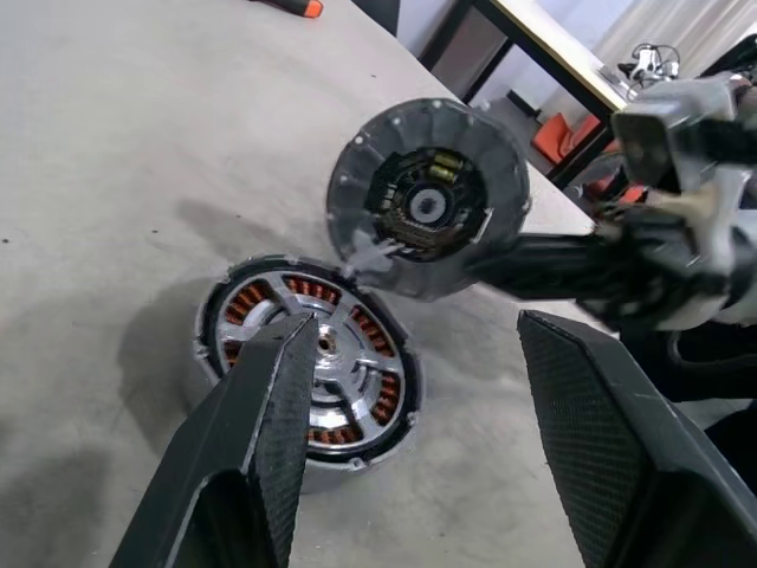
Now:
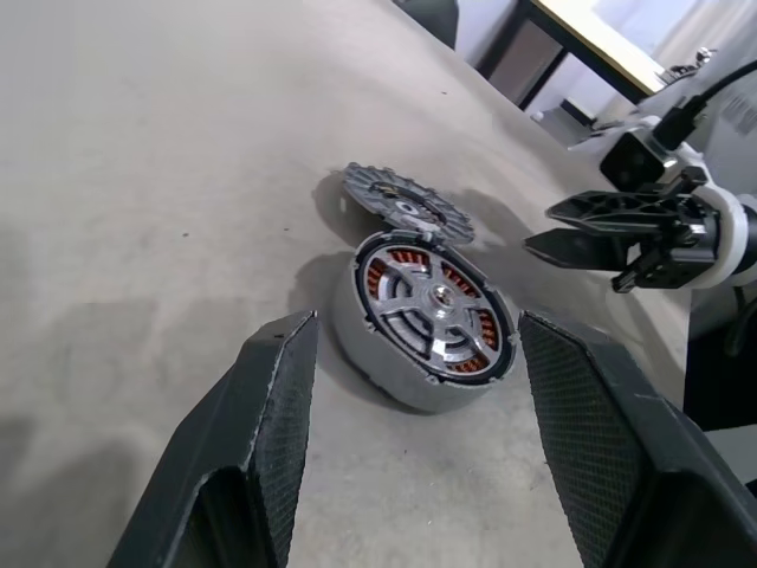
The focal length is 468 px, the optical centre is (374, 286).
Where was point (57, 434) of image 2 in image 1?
out of view
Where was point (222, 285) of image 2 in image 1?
[54, 306]
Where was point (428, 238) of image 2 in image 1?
moved
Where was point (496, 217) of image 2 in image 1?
hidden
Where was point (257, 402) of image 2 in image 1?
on the gripper
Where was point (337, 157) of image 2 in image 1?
[236, 145]
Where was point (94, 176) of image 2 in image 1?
out of view
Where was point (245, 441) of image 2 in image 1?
on the gripper
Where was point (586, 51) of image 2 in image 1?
[530, 43]
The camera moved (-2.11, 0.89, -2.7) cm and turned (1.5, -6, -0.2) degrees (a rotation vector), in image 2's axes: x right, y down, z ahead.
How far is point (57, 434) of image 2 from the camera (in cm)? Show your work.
Match in image 1: out of view, so can't triangulate
Depth by eye ≈ 10.8 cm
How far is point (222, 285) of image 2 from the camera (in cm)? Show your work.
Match in image 1: (54, 306)
Lens distortion: small
With the camera's turn undone = (54, 306) rotated by (-1.5, 6, 0.2) degrees = (121, 316)
Shift in x = 121 - 222 = -101 px
Pixels from centre = 121 - 374 = -253 px
Depth = (focal length * move right - pixels from centre * move ahead) / shift = (468 * (-2.11) - (-253) * (-2.7)) / (-101) = (-987.48 - 683.1) / (-101) = -1670.58 / (-101) = 16.5 cm
